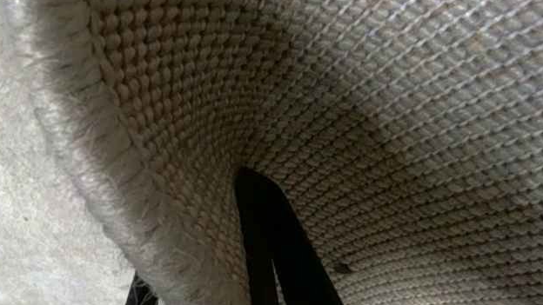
<question>What's the depth to the spot at pixel (71, 238)? Give it in cm.</question>
<answer>37.0 cm</answer>
<question>Could you work out the distance between the spot at pixel (27, 141) and the spot at pixel (71, 238)? Give it in cm.</question>
<answer>9.7 cm</answer>
<question>What's the z-distance of the spot at pixel (45, 292) from the camera? Give it in cm.</question>
<answer>45.6 cm</answer>
<question>Is distance camera to the spot at pixel (38, 195) smaller than 23 cm? Write 1 for yes and 0 for no.</question>
<answer>0</answer>
